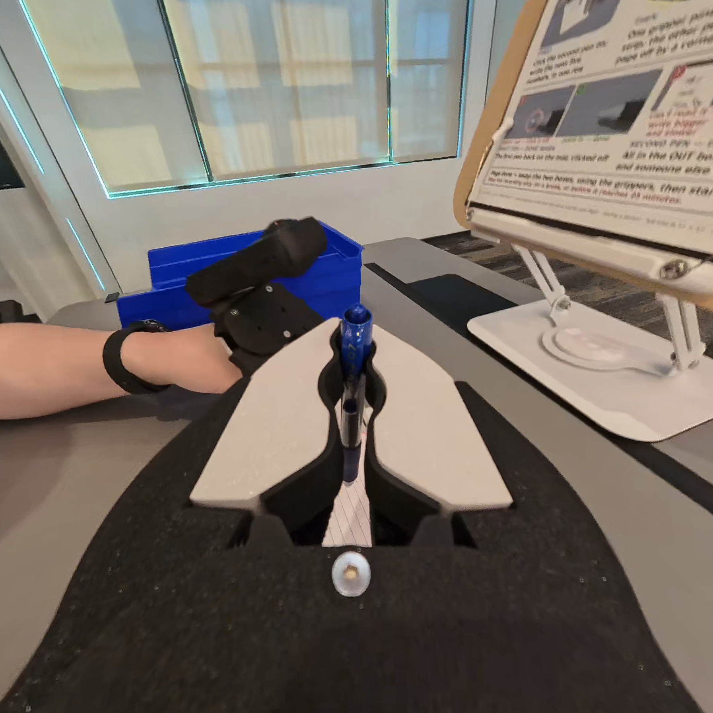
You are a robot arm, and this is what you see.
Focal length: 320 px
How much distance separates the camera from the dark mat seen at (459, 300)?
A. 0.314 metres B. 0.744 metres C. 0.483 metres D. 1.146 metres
C
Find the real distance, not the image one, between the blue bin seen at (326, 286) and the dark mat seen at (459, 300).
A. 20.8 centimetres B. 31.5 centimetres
A
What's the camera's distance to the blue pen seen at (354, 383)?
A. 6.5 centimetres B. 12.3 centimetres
B
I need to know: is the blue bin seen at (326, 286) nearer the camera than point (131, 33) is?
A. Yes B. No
A
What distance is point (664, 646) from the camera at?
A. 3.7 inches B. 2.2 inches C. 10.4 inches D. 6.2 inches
D
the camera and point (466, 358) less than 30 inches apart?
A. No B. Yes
B
